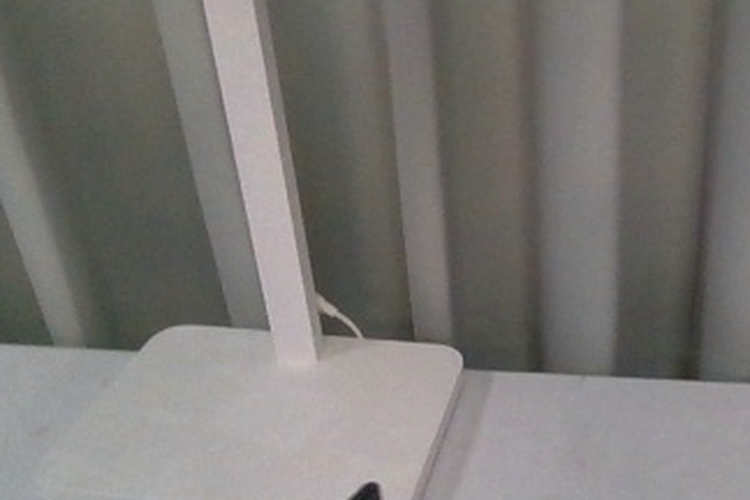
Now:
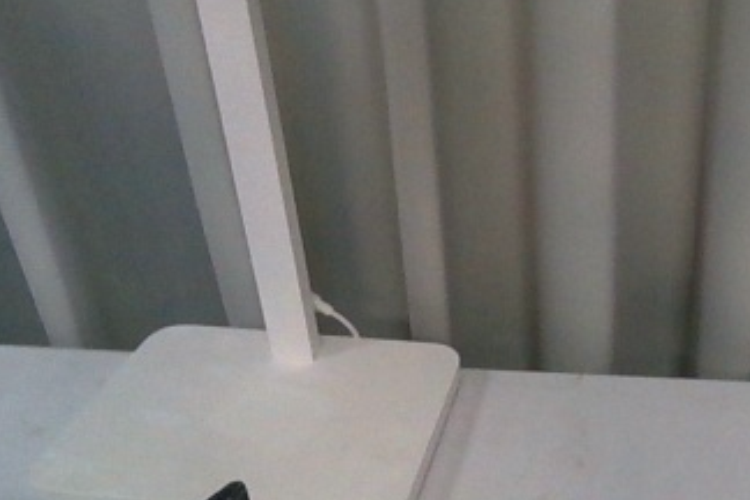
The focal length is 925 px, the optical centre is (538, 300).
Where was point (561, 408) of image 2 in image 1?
[564, 409]
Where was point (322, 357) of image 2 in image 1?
[326, 358]
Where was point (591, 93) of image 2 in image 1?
[595, 96]
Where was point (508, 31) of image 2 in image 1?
[513, 33]
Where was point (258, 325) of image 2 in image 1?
[262, 325]
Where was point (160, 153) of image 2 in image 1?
[165, 153]
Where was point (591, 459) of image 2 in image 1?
[594, 460]
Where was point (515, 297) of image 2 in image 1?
[518, 298]
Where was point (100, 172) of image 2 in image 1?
[105, 171]
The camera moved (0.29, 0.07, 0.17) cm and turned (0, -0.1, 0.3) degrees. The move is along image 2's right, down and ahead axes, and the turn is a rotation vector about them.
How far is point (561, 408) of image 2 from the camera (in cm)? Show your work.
In image 1: (564, 409)
Lens distortion: small
Corrected for the turn = (564, 409) rotated by (0, 0.1, -0.3) degrees = (566, 409)
Disparity in x = 566 - 561 = 5 px, too small to triangulate
Depth ≈ 59.3 cm
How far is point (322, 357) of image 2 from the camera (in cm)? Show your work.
In image 1: (326, 358)
Lens distortion: small
Corrected for the turn = (326, 358) rotated by (0, 0.1, -0.3) degrees = (328, 359)
Disparity in x = 328 - 322 = 6 px, too small to triangulate
Depth ≈ 61.2 cm
